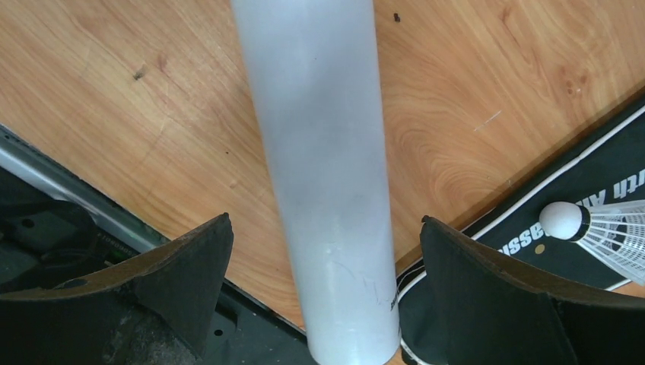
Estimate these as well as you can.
As far as I can tell, the long plastic tube seen at <319, 190> is 15.7 centimetres from the camera.
Pixel <149, 189> lies at a distance from the long plastic tube seen at <319, 190> of about 12.1 centimetres.
Between pixel <370, 153> and pixel <67, 314>, the one more in the foreground is pixel <67, 314>.
Measured from the camera, the closer of pixel <442, 34> and pixel <532, 227> is pixel <442, 34>.
The range from the camera to pixel <255, 258> is 23.7 centimetres.
